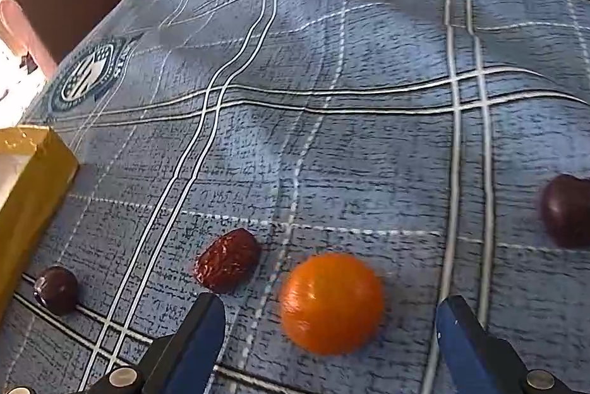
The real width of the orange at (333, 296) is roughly 3.3 centimetres.
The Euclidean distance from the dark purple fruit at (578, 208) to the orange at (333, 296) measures 9.1 centimetres.
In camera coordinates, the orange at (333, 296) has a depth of 11.9 centimetres.
